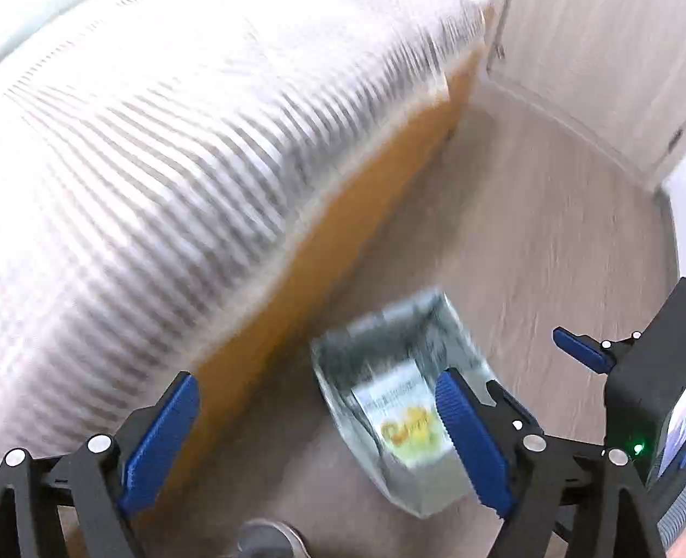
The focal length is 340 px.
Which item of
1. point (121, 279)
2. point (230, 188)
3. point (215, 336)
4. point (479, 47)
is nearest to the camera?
point (121, 279)

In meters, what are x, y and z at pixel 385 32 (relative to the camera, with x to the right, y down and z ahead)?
(0.052, -0.266, 0.291)

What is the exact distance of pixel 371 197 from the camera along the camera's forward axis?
0.434 meters

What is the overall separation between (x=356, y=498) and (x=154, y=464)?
1.755ft

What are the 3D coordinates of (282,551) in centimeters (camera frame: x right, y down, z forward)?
(-8.7, 43.7, 40.1)

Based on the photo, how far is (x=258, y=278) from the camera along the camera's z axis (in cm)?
23.4

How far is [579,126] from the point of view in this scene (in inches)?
37.48

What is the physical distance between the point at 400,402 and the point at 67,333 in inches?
19.76

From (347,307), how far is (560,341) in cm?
45.9

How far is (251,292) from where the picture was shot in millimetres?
234

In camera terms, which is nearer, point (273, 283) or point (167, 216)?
point (167, 216)

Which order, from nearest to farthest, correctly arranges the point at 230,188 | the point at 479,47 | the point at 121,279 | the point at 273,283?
the point at 121,279
the point at 230,188
the point at 273,283
the point at 479,47

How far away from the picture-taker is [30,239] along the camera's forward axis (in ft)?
0.492

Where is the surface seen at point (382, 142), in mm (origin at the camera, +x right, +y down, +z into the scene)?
(41, -137, 319)

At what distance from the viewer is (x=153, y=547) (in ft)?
1.279

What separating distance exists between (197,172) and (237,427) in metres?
0.477

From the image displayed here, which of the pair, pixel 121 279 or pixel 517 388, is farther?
pixel 517 388

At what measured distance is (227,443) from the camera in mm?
505

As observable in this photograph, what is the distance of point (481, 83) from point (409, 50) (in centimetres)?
103.8

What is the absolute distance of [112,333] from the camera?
0.151 m

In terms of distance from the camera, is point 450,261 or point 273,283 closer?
point 273,283

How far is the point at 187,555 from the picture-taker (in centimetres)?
39.7

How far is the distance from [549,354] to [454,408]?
2.197 ft
